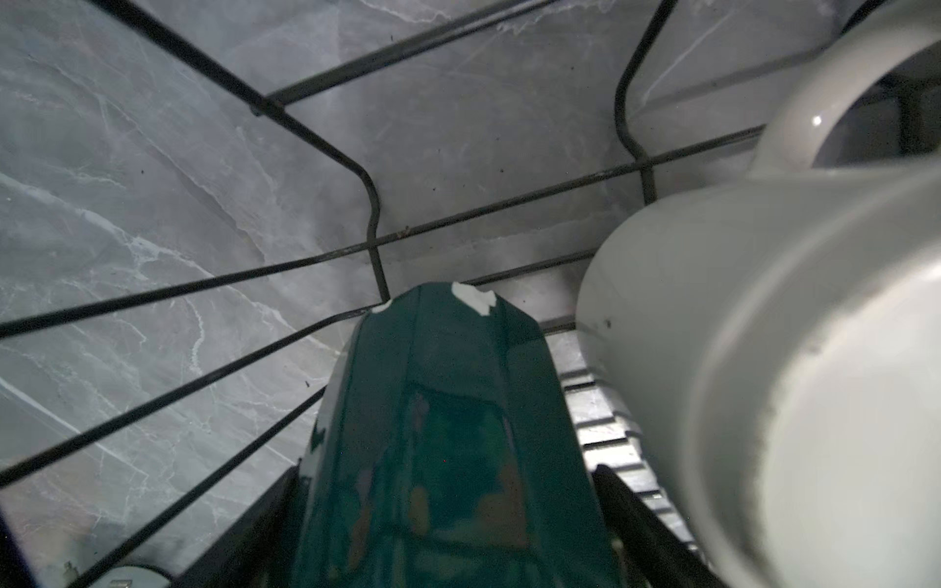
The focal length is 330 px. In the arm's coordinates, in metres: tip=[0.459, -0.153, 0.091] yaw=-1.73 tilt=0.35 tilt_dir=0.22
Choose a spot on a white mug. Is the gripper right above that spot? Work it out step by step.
White mug: pixel (759, 313)
Going straight down, the gripper lands at: (468, 384)
Error right in the picture ≈ 0.051 m
Error up in the picture ≈ 0.055 m
Picture right, in the arm's axes = (cos(yaw), sin(yaw)) = (cos(-1.73), sin(-1.73)) = (-0.159, -0.987)
Picture up, in the arm's axes = (-sin(yaw), cos(yaw)) = (0.987, -0.159)
Move = error right × picture right + error up × picture up = 0.051 × (-0.159, -0.987) + 0.055 × (0.987, -0.159) = (0.046, -0.059) m
Goal = tip + move = (0.459, -0.153) + (0.046, -0.059) = (0.505, -0.212) m
Distance to move = √(0.046² + (-0.059)²) = 0.075 m
Lined up (within 0.02 m)? 0.075 ≥ 0.02, so no
